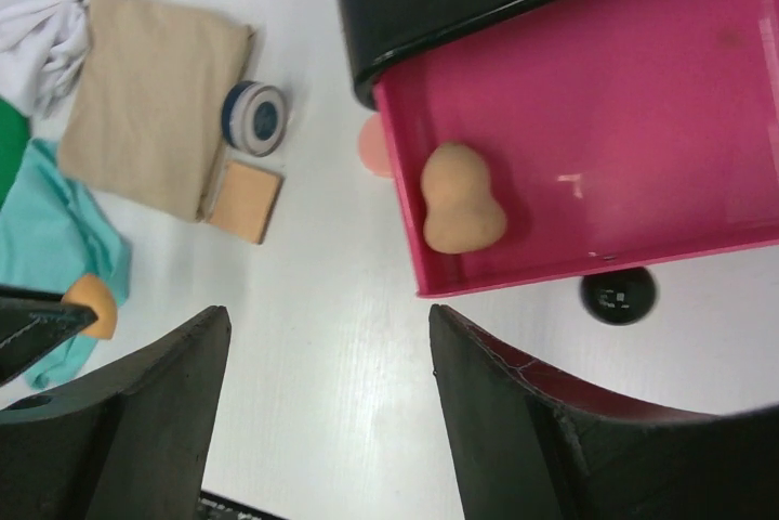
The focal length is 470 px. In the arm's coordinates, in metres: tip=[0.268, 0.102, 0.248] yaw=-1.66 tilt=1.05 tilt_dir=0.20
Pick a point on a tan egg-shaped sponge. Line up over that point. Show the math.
Tan egg-shaped sponge: at (89, 293)
Going straight down, the gripper lands at: (467, 308)
Gap right in the picture ~ -0.254 m
Gap up in the picture ~ 0.012 m
Picture right, in the arm's axes = (cos(yaw), sin(yaw)) = (cos(-1.66), sin(-1.66)) = (-0.089, -0.996)
Picture up, in the arm's axes = (-sin(yaw), cos(yaw)) = (0.996, -0.089)
Move = gap right * picture right + gap up * picture up = -0.254 * (-0.089, -0.996) + 0.012 * (0.996, -0.089) = (0.035, 0.252) m
Goal = tip + move = (0.268, 0.102) + (0.035, 0.252) = (0.303, 0.354) m
Length of the move = sqrt(0.035**2 + 0.252**2) = 0.254 m
Already lined up (within 0.02 m)? 0.254 >= 0.02, so no
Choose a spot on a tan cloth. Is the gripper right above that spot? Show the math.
Tan cloth: at (140, 145)
Going straight down, the gripper lands at: (467, 308)
Gap right in the picture ~ -0.331 m
Gap up in the picture ~ 0.173 m
Picture right, in the arm's axes = (cos(yaw), sin(yaw)) = (cos(-1.66), sin(-1.66)) = (-0.089, -0.996)
Picture up, in the arm's axes = (-sin(yaw), cos(yaw)) = (0.996, -0.089)
Move = gap right * picture right + gap up * picture up = -0.331 * (-0.089, -0.996) + 0.173 * (0.996, -0.089) = (0.202, 0.314) m
Goal = tip + move = (0.268, 0.102) + (0.202, 0.314) = (0.470, 0.416) m
Length of the move = sqrt(0.202**2 + 0.314**2) = 0.373 m
Lined up (within 0.02 m)? 0.373 >= 0.02, so no
